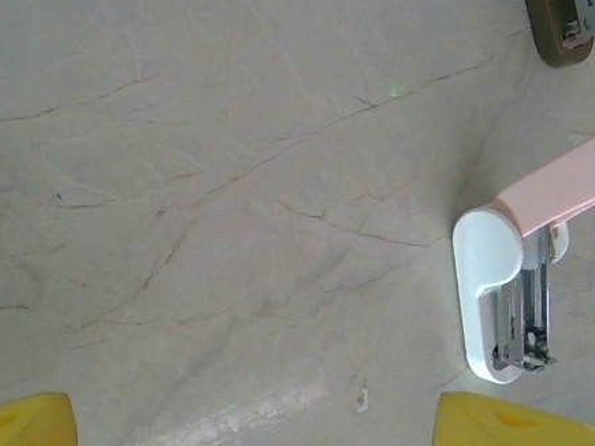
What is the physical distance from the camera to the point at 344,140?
16.4 centimetres

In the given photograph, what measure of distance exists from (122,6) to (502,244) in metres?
0.131

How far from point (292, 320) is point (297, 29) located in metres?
0.084

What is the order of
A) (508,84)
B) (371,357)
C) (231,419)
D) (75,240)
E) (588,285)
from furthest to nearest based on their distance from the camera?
(588,285)
(508,84)
(371,357)
(231,419)
(75,240)

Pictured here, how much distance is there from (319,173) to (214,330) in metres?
0.055

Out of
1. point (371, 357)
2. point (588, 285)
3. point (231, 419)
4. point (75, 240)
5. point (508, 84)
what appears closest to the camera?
point (75, 240)

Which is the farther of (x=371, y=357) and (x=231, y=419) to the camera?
(x=371, y=357)

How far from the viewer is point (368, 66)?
16.9 cm

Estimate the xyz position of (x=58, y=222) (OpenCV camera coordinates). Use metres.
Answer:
(-0.055, 0.000, 0.120)

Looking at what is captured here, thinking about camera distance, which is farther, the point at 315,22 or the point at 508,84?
the point at 508,84

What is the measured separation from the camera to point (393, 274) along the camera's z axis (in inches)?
6.98

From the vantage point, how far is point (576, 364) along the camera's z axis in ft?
0.774

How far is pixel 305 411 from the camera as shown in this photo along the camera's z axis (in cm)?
16.0

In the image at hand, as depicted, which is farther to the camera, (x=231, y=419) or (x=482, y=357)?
(x=482, y=357)

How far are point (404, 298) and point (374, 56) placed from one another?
78mm

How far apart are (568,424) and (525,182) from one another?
101mm

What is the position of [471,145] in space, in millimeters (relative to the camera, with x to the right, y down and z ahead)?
(61, -27, 196)

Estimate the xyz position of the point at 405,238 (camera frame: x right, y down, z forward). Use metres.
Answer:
(0.035, 0.005, 0.180)

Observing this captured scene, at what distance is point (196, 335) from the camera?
0.140 m

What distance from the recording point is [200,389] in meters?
0.141

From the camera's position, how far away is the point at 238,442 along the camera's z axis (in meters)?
0.148

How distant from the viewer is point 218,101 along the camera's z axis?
0.463 feet

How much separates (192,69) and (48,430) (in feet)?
0.304
